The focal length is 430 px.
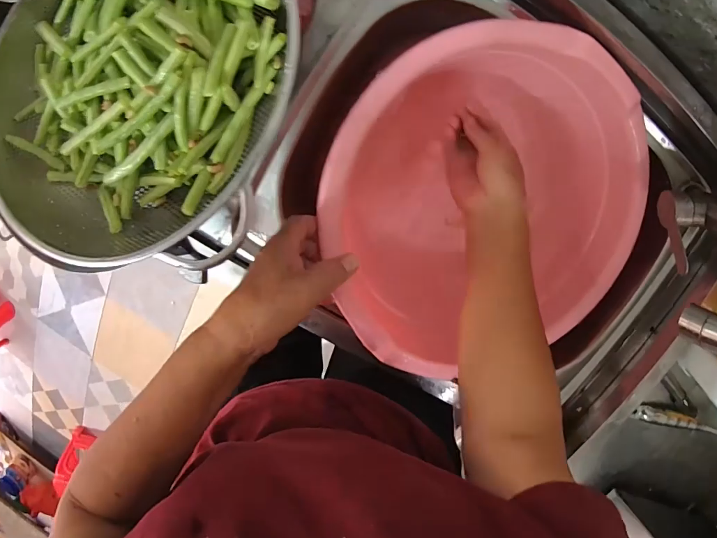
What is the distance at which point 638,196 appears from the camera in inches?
16.75

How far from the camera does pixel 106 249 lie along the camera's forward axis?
0.295 metres

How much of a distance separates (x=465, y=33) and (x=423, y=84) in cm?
16.7

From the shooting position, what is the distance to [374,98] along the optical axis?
32.3 cm

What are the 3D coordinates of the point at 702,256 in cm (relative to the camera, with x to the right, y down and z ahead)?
(44.5, -2.2, 42.9)

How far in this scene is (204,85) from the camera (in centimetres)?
27.0

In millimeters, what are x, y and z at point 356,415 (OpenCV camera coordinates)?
(-3, 132, 375)

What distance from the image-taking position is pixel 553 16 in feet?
1.116

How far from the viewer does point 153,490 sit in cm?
26.4

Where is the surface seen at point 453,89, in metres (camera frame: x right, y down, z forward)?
(0.112, -0.218, 0.482)

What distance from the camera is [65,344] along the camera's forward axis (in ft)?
4.406

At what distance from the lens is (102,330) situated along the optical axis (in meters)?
1.304

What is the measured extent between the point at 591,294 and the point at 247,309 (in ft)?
1.363

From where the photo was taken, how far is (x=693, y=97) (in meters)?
0.297
